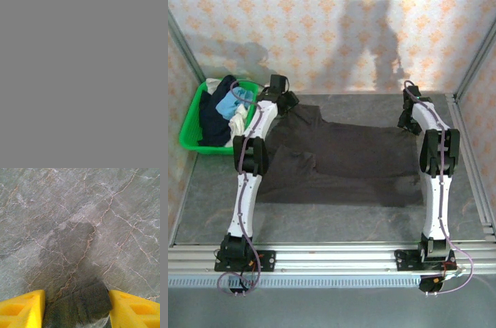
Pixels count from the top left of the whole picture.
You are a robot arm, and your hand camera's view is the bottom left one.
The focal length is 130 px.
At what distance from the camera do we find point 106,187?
0.293 ft

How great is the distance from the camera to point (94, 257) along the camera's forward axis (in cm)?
9.3

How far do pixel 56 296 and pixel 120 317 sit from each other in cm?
4.6

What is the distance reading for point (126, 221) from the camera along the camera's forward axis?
9.2 cm

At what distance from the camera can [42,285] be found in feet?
0.31

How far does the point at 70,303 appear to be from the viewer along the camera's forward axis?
92 millimetres

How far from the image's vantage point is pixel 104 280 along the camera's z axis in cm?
9.5

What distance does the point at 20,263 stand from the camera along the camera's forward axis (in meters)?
0.09

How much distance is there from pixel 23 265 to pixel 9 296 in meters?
0.03

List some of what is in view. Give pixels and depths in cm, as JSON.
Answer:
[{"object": "cloth", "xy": [82, 306], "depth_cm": 8.9}]

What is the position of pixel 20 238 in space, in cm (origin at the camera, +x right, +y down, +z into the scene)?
(-4.2, -0.7, 9.0)

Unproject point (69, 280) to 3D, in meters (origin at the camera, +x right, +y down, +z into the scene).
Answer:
(-0.007, 0.023, 0.094)

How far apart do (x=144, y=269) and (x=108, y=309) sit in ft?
0.13

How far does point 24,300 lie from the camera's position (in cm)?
7.3

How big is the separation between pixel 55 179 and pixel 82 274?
0.07 meters
